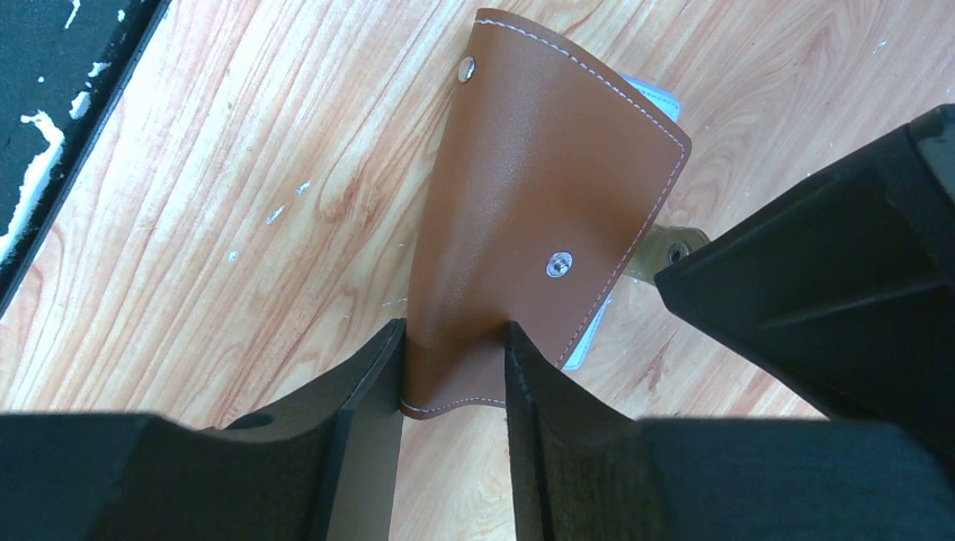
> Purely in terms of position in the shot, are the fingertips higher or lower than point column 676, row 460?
Higher.
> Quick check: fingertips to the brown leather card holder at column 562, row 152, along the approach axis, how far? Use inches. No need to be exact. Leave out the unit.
1
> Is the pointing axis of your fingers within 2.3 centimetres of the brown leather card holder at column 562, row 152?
No.
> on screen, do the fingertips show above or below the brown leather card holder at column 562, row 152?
Below.
